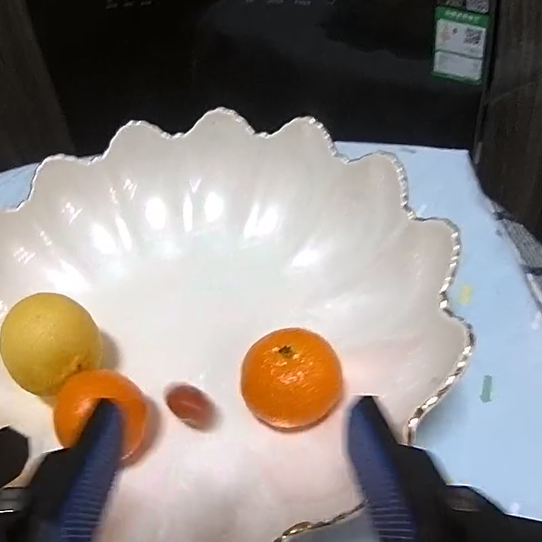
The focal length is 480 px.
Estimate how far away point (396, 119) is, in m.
0.426
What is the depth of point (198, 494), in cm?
20.5
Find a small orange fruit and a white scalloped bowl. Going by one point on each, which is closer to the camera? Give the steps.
Small orange fruit: pixel (289, 371), depth ≈ 20.5 cm
White scalloped bowl: pixel (199, 241), depth ≈ 31.2 cm
Comparison: 20.5 < 31.2
Closer to the camera: small orange fruit
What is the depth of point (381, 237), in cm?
24.9
